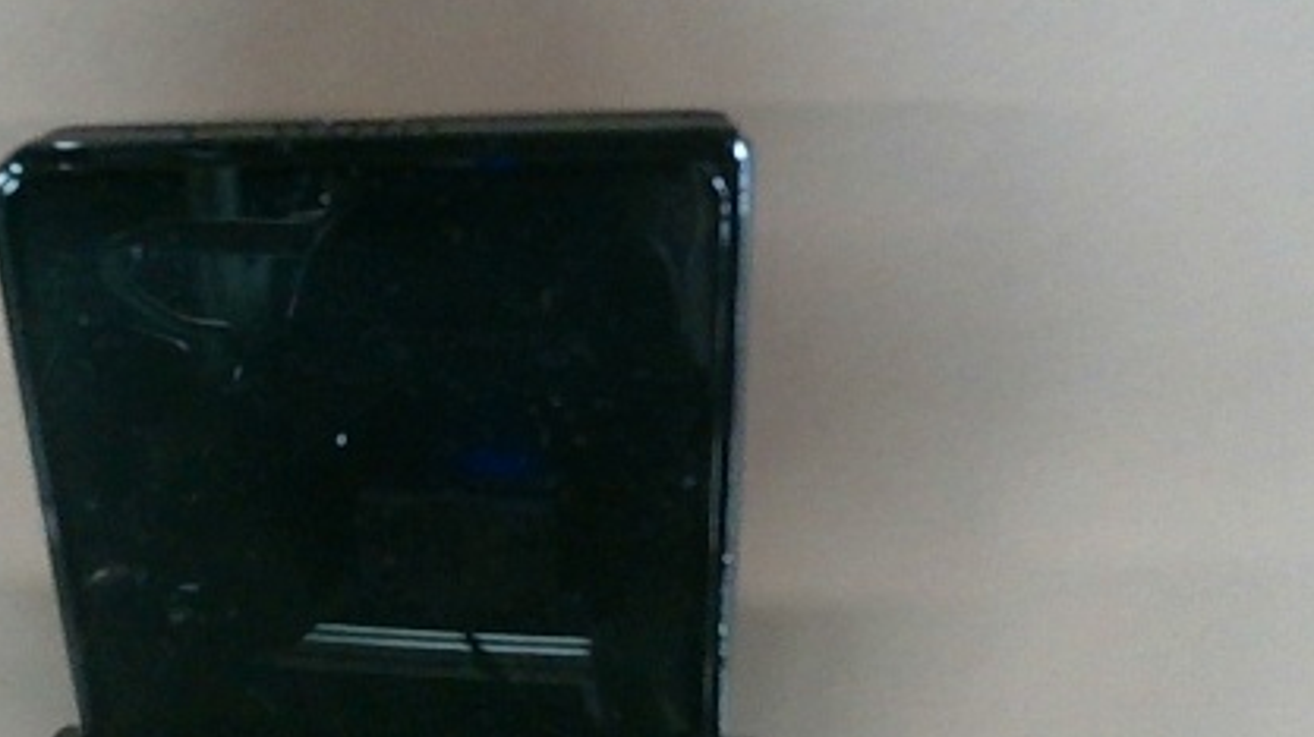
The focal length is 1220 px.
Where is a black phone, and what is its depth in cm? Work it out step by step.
Pixel: (379, 388)
Opposite edges: (61, 601), (726, 590)
Size in the image = sqrt((726 - 61)^2 + (601 - 590)^2) = 665 px
Real size: about 6.9 cm
Distance = focal length * real size / size in the image = 1220 * 6.9 / 665 = 12.7 cm
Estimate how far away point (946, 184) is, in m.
0.150
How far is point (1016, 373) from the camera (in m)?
0.157
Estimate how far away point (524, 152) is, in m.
0.110
